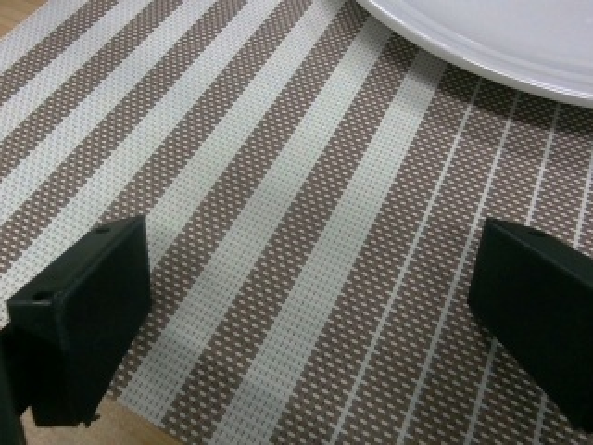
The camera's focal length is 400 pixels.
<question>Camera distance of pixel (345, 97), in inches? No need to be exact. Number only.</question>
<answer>5</answer>
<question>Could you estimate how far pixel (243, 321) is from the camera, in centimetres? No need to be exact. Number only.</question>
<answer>10</answer>
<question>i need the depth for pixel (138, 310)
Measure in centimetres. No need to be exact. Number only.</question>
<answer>9</answer>
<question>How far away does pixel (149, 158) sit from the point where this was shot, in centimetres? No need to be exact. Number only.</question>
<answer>12</answer>
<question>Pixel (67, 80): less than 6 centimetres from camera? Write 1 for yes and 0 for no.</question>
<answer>0</answer>
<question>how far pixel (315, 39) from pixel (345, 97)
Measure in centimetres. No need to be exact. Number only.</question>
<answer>3</answer>
